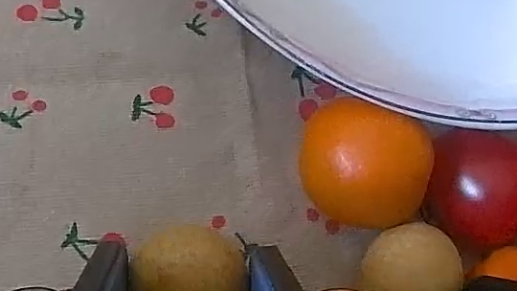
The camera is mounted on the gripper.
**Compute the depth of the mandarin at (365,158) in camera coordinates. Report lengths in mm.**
~165 millimeters

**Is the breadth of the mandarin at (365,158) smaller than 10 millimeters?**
no

